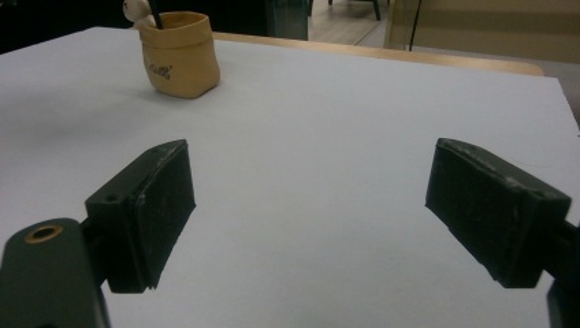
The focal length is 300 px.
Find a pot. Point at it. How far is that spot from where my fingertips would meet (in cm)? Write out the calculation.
Where the fingertips would meet: at (313, 181), depth ≈ 11.2 cm
Pot: at (179, 58), depth ≈ 31.0 cm
Forward = object depth - fingertip depth = 31.0 - 11.2 = 19.8 cm
Right of the fingertips ≈ -12.3 cm
Down from the fingertips ≈ -11.7 cm
Total distance = sqrt(forward^2 + right^2 + down^2) = sqrt(19.8^2 + (-12.3)^2 + (-11.7)^2) = 26.1 cm
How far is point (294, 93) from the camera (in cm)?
33.8
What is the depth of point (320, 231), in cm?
18.5
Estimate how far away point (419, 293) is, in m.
0.15
